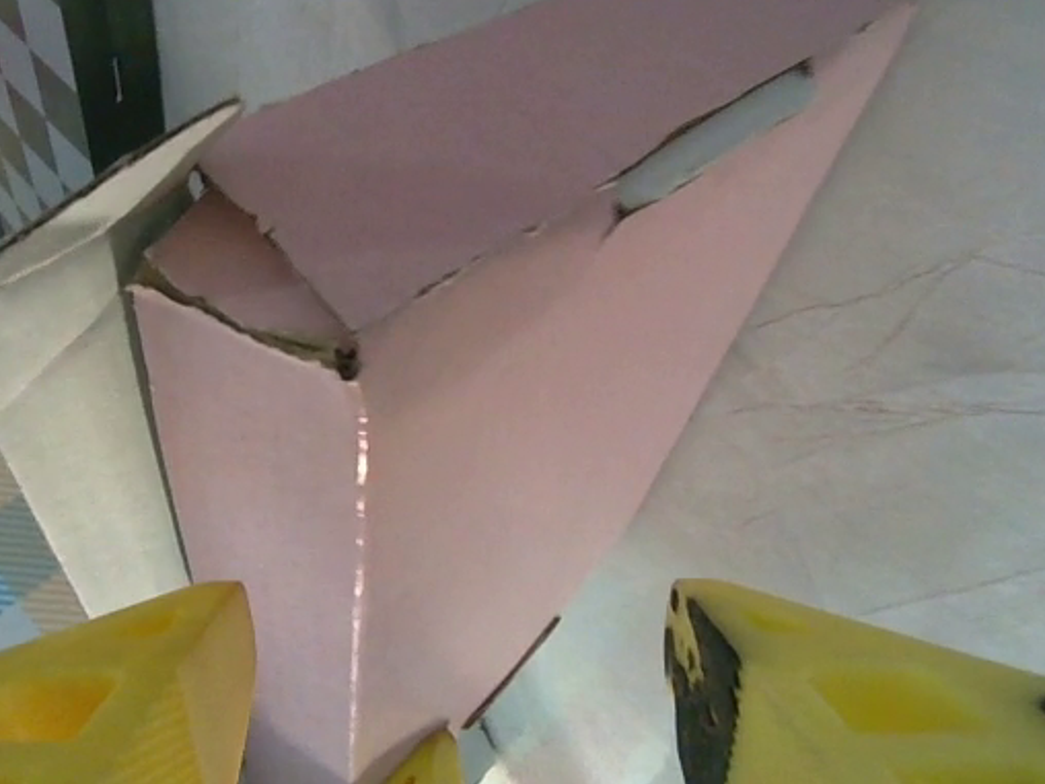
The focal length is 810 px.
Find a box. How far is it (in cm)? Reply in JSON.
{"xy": [441, 313], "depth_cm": 8.4}
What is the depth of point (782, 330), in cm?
20.4
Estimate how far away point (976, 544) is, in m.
0.20
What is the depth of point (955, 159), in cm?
15.6
